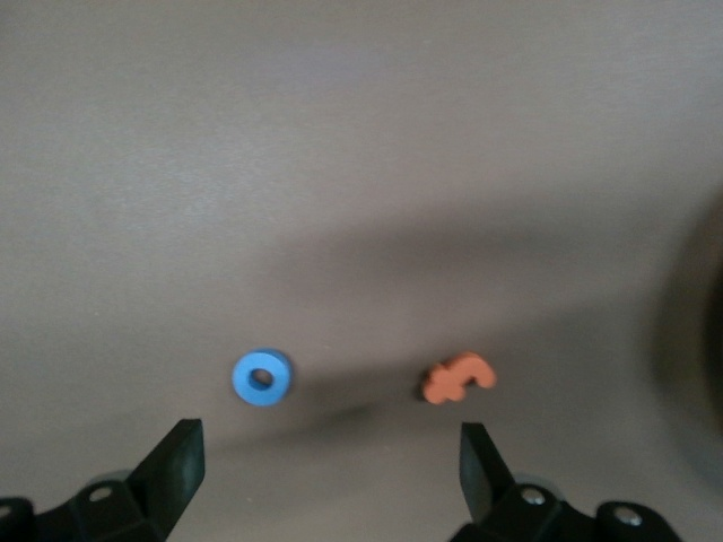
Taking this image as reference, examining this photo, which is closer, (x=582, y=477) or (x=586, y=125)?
(x=586, y=125)

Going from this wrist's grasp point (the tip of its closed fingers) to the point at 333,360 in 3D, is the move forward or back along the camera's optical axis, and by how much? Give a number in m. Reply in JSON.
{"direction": "forward", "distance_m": 0.037}

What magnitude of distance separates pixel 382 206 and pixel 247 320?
3.11 inches

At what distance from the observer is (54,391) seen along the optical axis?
0.203 meters

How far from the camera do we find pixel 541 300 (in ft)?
0.642

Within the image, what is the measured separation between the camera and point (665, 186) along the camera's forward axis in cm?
18.7

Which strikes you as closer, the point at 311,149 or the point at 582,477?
the point at 311,149

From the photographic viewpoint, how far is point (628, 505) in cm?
9.8

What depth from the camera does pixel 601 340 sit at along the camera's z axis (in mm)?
198

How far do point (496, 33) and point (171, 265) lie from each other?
17.1 centimetres

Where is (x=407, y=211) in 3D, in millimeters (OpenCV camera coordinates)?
(19, -27, 190)

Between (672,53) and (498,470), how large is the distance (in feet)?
0.596

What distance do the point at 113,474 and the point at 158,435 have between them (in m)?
0.030

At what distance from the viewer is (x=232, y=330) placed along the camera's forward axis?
19.8cm

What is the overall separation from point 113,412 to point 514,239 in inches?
7.95

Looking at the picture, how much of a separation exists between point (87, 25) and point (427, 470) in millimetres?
247

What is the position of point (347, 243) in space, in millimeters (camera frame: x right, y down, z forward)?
(-7, -13, 192)

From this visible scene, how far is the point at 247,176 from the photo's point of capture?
0.188 m

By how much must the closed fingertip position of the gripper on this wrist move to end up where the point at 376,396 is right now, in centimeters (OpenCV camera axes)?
(1.7, -0.2, 3.9)

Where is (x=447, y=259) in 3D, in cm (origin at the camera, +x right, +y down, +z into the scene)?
(3.7, -0.6, 19.3)

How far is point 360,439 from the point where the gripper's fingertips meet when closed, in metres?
0.048

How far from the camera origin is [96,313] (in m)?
0.198

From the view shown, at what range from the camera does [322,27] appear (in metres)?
0.179

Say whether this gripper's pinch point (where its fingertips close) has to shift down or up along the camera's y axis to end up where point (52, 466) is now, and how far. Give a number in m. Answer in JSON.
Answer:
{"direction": "down", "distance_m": 0.034}
